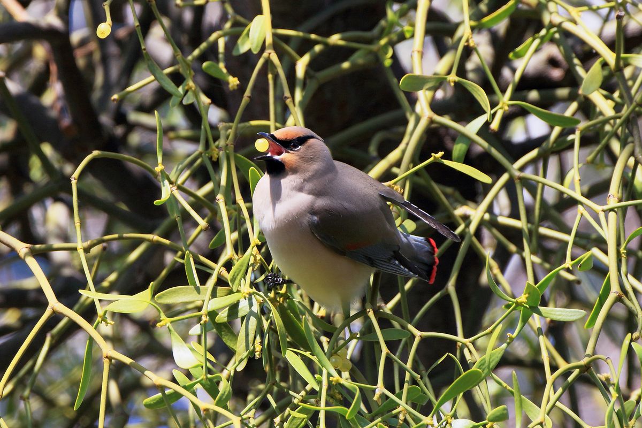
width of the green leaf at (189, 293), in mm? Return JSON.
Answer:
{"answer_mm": 9}
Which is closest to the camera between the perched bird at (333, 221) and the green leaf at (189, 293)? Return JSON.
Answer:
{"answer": "green leaf"}
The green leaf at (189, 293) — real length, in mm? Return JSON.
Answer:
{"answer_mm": 44}
